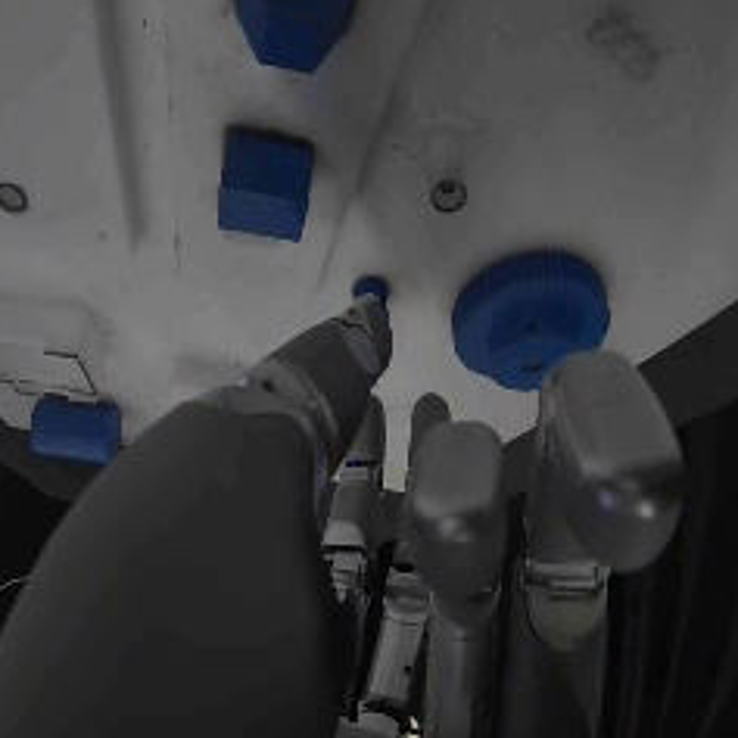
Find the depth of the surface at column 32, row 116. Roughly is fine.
8 centimetres
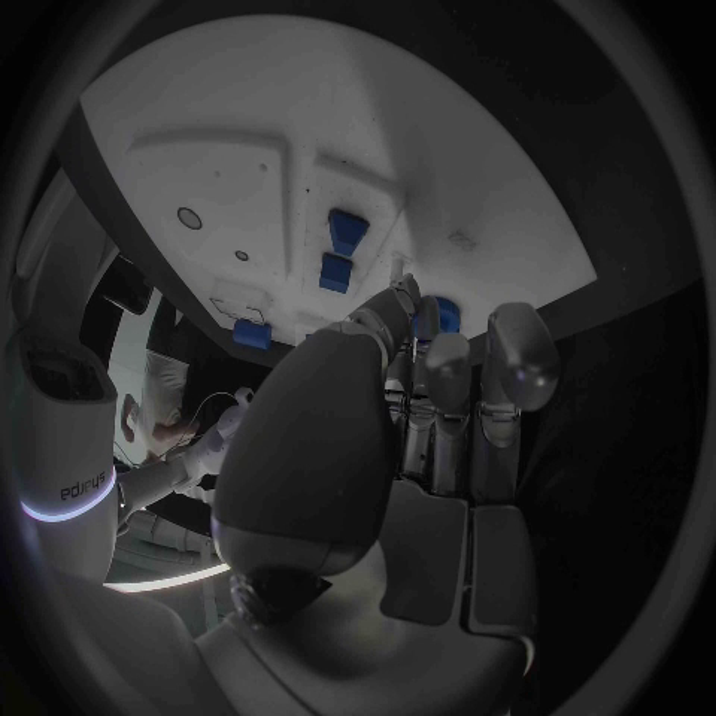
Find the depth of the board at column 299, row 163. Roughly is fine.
9 centimetres
